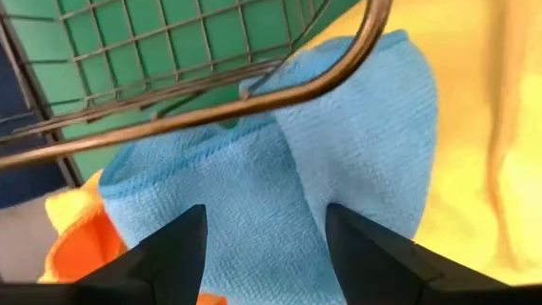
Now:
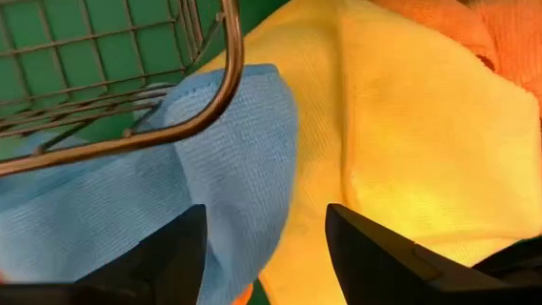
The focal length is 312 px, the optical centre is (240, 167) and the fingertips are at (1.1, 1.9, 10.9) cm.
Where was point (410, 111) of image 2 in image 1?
out of view
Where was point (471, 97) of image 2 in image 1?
out of view
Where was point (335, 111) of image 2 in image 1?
[488, 84]
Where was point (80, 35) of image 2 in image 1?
[190, 16]
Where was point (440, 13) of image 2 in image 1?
out of view
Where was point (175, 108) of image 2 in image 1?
[297, 68]
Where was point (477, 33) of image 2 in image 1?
out of view
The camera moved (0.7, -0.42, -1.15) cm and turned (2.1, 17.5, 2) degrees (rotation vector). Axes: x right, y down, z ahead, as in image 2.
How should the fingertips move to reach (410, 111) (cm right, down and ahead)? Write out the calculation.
In image 1: out of view, so can't triangulate
Depth by eye ≈ 14.9 cm
Right of the camera = (x - centre x) * depth / focal length = (410 - 240) * 14.9 / 312 = 8.1 cm
Down from the camera = (y - centre y) * depth / focal length = (111 - 167) * 14.9 / 312 = -2.7 cm
Offset = (right, down, depth) - fingertips = (8.1, -2.7, 14.9) - (1.1, 1.9, 10.9) = (7.0, -4.6, 4.0) cm
If I closed now, would that point be between the fingertips? no
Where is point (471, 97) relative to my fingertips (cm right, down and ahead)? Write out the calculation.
In image 1: out of view, so can't triangulate
Depth by eye ≈ 14.5 cm
Right of the camera ≈ 10.9 cm
Down from the camera ≈ -3.3 cm
Offset = (right, down, depth) - fingertips = (10.9, -3.3, 14.5) - (1.1, 1.9, 10.9) = (9.8, -5.2, 3.6) cm
If I closed now, would that point be between the fingertips? no
